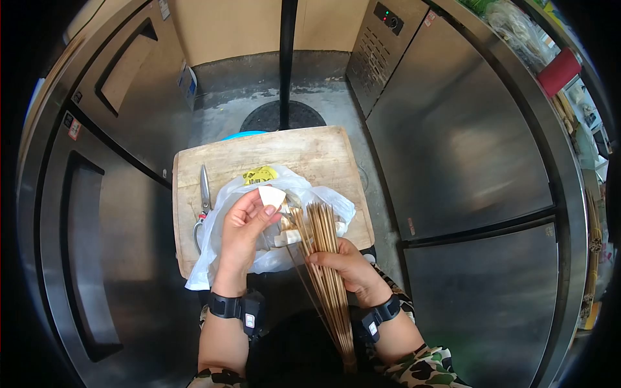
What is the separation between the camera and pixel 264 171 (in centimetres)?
39.1

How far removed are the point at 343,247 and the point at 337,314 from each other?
12.5cm

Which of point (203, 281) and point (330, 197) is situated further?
point (330, 197)

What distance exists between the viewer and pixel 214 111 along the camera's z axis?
88.5 centimetres

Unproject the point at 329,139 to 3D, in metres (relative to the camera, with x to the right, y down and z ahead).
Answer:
(0.029, -0.157, 0.515)

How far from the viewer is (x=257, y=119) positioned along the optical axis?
86.6 cm

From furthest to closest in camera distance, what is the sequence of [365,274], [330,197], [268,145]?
1. [268,145]
2. [330,197]
3. [365,274]

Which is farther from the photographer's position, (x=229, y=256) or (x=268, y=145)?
(x=268, y=145)

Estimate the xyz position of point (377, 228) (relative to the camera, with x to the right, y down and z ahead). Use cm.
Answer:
(26.6, 13.4, 86.9)

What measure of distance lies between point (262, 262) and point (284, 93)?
545 mm

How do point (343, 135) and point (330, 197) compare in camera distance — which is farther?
point (343, 135)

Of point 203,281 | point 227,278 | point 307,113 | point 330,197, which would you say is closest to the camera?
point 203,281

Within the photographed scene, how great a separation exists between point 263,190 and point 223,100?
2.984ft

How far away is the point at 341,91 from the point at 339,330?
1.152m

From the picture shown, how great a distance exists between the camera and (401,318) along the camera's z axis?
271 mm

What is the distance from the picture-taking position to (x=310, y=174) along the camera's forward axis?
484 mm

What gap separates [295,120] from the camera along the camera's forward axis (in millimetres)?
904

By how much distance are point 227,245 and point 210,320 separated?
131mm

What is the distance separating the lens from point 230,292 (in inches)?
9.62

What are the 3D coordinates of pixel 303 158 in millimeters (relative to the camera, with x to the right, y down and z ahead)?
(-38, -99, 489)

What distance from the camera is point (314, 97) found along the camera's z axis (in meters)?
1.013

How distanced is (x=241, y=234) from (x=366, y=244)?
0.307 metres

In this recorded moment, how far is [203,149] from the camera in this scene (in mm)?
454
